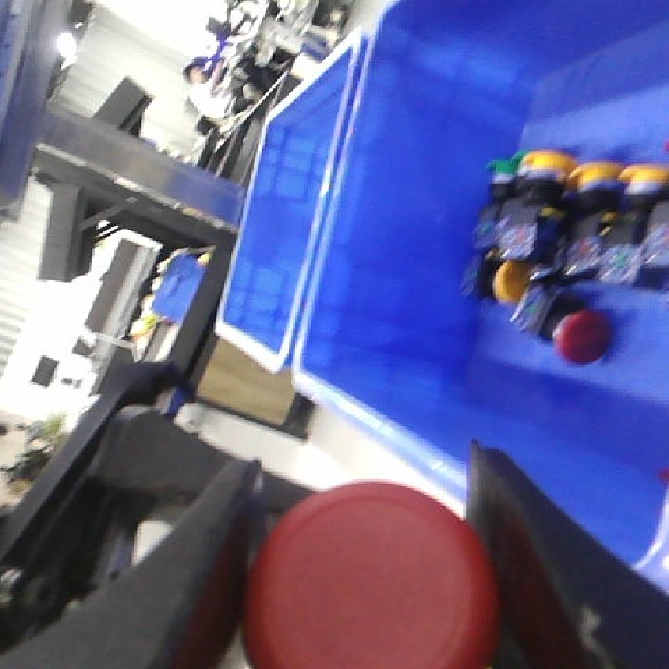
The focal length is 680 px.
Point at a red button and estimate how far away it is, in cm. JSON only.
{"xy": [371, 579], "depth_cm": 9.0}
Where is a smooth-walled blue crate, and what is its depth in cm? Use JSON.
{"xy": [473, 80], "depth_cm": 61.9}
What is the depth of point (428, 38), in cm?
59.9
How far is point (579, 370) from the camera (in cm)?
47.9
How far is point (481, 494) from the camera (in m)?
0.11
